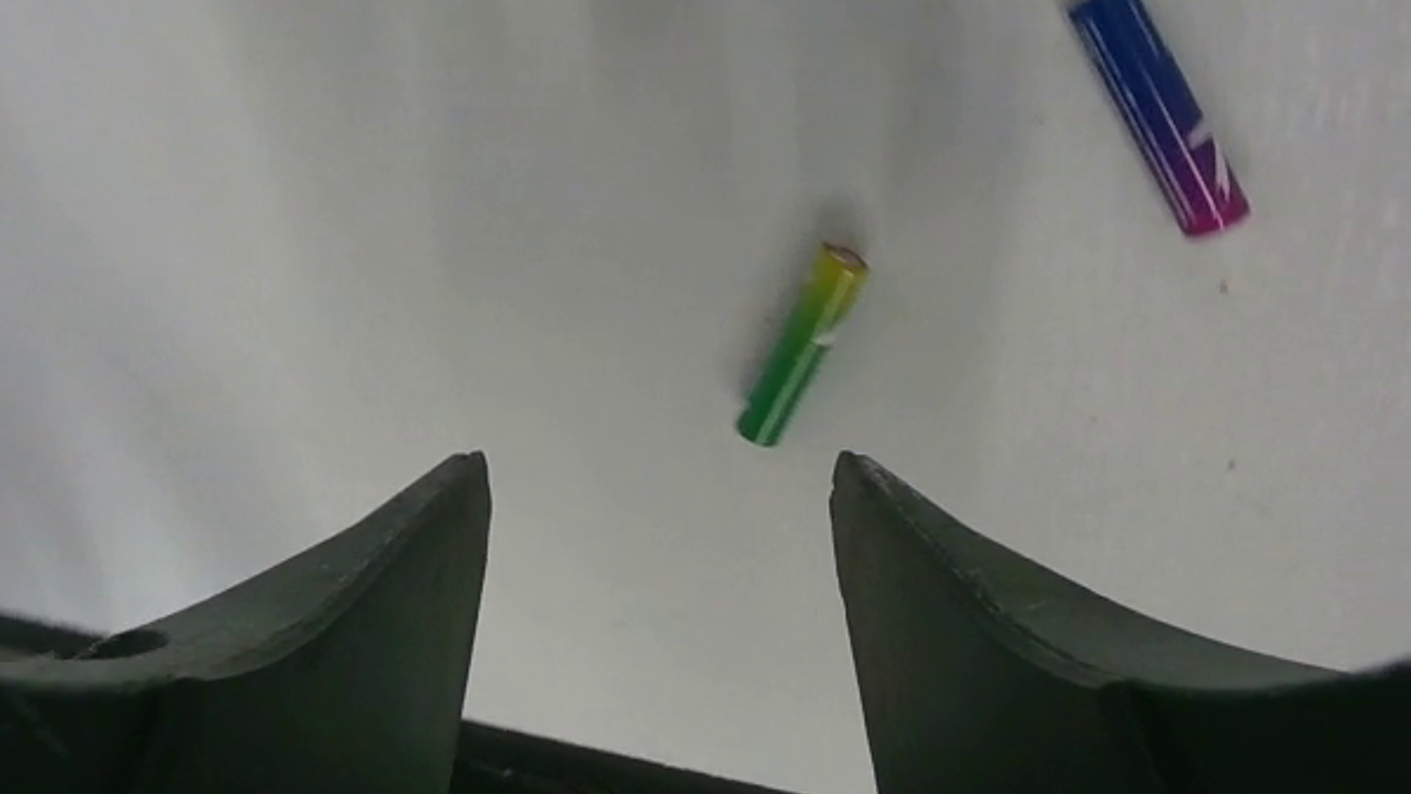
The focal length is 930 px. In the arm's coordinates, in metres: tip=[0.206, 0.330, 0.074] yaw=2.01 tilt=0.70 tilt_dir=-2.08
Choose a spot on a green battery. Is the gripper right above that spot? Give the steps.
Green battery: at (837, 274)
Where the gripper would land: (764, 388)
Error right in the picture ≈ 0.014 m
Error up in the picture ≈ 0.025 m
Picture right, in the arm's axes = (cos(yaw), sin(yaw)) = (cos(2.01), sin(2.01)) = (-0.425, 0.905)
Picture up, in the arm's axes = (-sin(yaw), cos(yaw)) = (-0.905, -0.425)
Move = error right × picture right + error up × picture up = 0.014 × (-0.425, 0.905) + 0.025 × (-0.905, -0.425) = (-0.029, 0.002) m
New position = tip + move = (0.206, 0.330) + (-0.029, 0.002) = (0.177, 0.332) m
Distance to move = √((-0.029)² + 0.002²) = 0.029 m
Lined up (within 0.02 m)? 0.029 ≥ 0.02, so no
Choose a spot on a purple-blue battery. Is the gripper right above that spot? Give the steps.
Purple-blue battery: at (1136, 64)
Where the gripper would land: (764, 388)
Error right in the picture ≈ 0.060 m
Error up in the picture ≈ 0.064 m
Picture right, in the arm's axes = (cos(yaw), sin(yaw)) = (cos(2.01), sin(2.01)) = (-0.425, 0.905)
Picture up, in the arm's axes = (-sin(yaw), cos(yaw)) = (-0.905, -0.425)
Move = error right × picture right + error up × picture up = 0.060 × (-0.425, 0.905) + 0.064 × (-0.905, -0.425) = (-0.083, 0.027) m
New position = tip + move = (0.206, 0.330) + (-0.083, 0.027) = (0.123, 0.357) m
Distance to move = √((-0.083)² + 0.027²) = 0.087 m
Lined up (within 0.02 m)? 0.087 ≥ 0.02, so no
